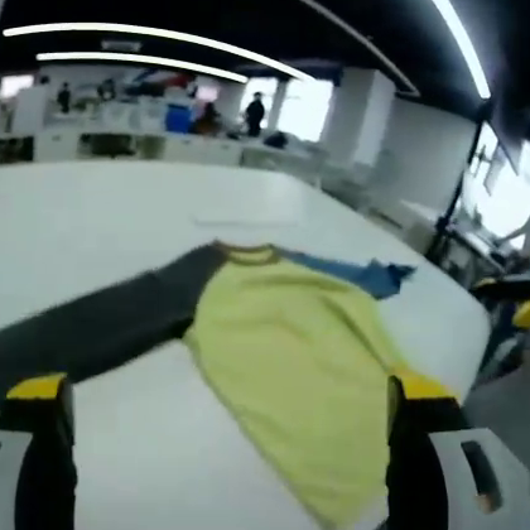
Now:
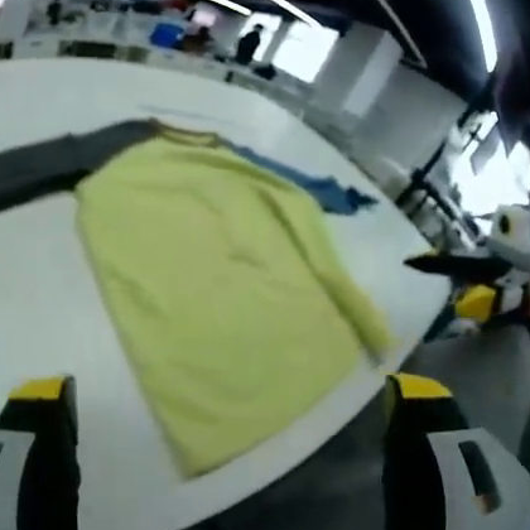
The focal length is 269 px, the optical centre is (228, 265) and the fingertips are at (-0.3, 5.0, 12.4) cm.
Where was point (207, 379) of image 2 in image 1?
[328, 470]
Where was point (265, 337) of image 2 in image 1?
[359, 430]
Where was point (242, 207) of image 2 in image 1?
[316, 321]
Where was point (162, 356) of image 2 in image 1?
[296, 463]
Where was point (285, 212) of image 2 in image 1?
[350, 315]
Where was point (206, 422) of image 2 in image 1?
[330, 498]
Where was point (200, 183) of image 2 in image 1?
[279, 307]
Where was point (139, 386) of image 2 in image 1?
[286, 484]
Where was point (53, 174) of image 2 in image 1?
[160, 325]
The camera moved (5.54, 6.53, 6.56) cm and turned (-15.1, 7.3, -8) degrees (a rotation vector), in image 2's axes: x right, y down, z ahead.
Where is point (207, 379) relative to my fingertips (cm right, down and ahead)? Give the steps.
In image 1: (328, 470)
Lens distortion: too large to triangulate
Estimated depth ~ 16.0 cm
Right of the camera ~ -1.3 cm
Down from the camera ~ 7.2 cm
From the fingertips = (right, down, depth) - fingertips = (-1.3, 7.2, 16.0) - (-0.3, 5.0, 12.4) = (-1.0, 2.2, 3.6) cm
Between the fingers? no
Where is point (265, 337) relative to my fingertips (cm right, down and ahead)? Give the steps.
In image 1: (359, 430)
Lens distortion: too large to triangulate
Estimated depth ~ 20.2 cm
Right of the camera ~ 2.9 cm
Down from the camera ~ 5.6 cm
From the fingertips = (right, down, depth) - fingertips = (2.9, 5.6, 20.2) - (-0.3, 5.0, 12.4) = (3.2, 0.6, 7.8) cm
Between the fingers? no
